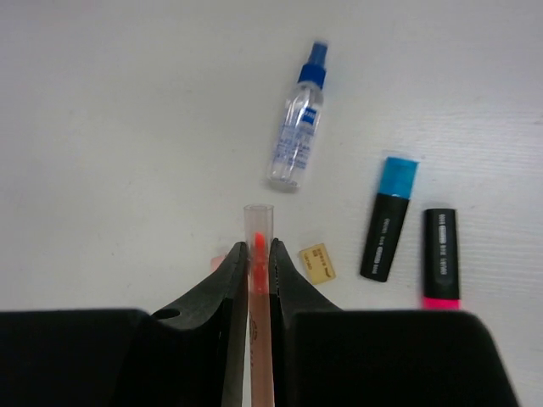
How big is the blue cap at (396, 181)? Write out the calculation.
True size ≈ 3.2 cm
Edge pixels: (393, 196), (402, 159)
Apparent size = sqrt((402 - 393)^2 + (196 - 159)^2) = 38 px
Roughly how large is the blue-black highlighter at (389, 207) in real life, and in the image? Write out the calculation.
True size ≈ 10.3 cm
Edge pixels: (371, 278), (403, 158)
Apparent size = sqrt((403 - 371)^2 + (278 - 158)^2) = 124 px
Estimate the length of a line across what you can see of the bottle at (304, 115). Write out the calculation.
True size ≈ 2.9 cm
Edge pixels: (285, 111), (318, 119)
Apparent size = sqrt((318 - 285)^2 + (119 - 111)^2) = 34 px
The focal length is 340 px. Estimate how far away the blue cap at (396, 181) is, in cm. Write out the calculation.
Distance = focal length * true size / apparent size = 340 * 3.2 / 38 = 28.6 cm
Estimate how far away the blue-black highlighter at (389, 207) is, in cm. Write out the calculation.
Distance = focal length * true size / apparent size = 340 * 10.3 / 124 = 28.2 cm
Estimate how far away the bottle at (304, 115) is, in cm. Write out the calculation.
Distance = focal length * true size / apparent size = 340 * 2.9 / 34 = 29.0 cm
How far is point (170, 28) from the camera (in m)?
0.350
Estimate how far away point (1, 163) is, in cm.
40.2
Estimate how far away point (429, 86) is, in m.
0.286
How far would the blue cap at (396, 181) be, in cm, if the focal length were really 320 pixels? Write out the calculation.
Distance = focal length * true size / apparent size = 320 * 3.2 / 38 = 26.9 cm
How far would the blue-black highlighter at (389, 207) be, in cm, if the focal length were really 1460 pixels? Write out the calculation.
Distance = focal length * true size / apparent size = 1460 * 10.3 / 124 = 121.3 cm
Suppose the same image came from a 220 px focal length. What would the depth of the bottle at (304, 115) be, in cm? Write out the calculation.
Distance = focal length * true size / apparent size = 220 * 2.9 / 34 = 18.8 cm
